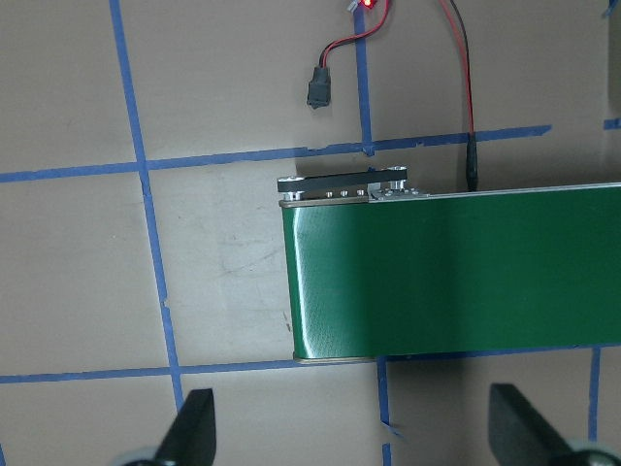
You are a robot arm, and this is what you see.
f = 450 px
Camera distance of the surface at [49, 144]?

Roughly 47.6 cm.

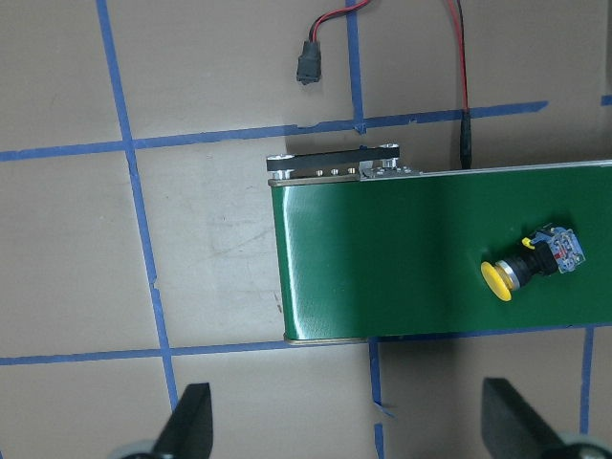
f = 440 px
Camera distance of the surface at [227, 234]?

Roughly 48.1 cm.

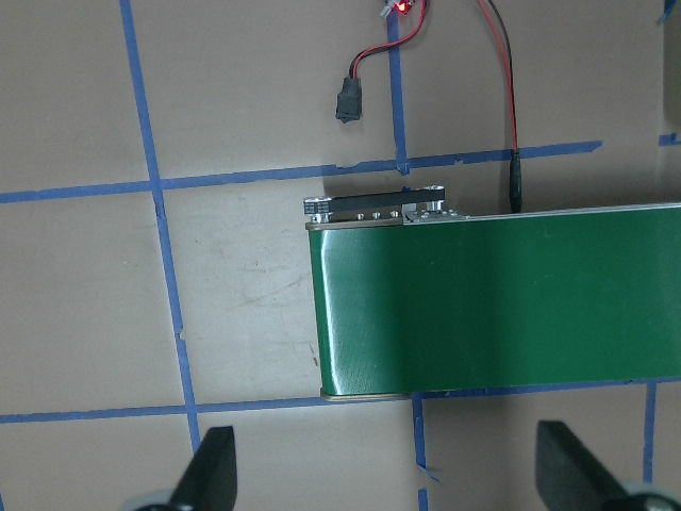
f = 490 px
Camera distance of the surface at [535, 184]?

Roughly 46.7 cm.

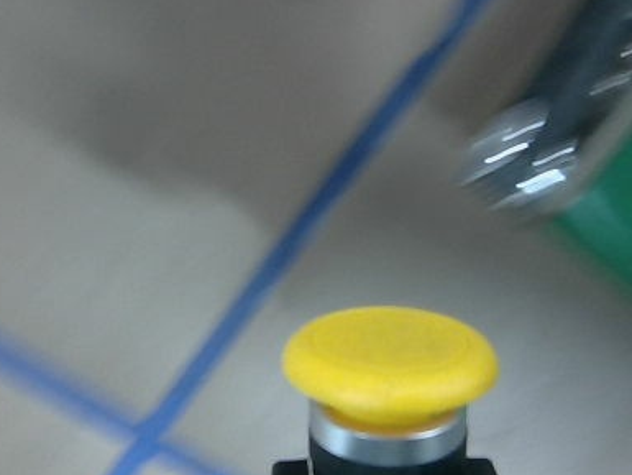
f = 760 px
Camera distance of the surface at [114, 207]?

Roughly 28.0 cm.

